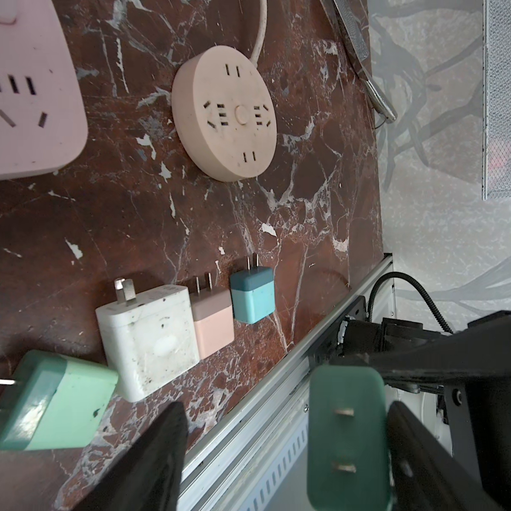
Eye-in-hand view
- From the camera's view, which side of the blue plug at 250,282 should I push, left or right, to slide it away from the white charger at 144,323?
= left
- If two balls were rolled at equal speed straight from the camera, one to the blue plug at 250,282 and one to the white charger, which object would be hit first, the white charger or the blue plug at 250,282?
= the white charger
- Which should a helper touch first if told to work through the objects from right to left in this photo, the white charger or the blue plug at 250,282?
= the blue plug
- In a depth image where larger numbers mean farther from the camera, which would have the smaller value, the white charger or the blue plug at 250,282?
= the white charger
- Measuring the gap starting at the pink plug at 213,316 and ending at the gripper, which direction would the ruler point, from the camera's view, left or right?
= right
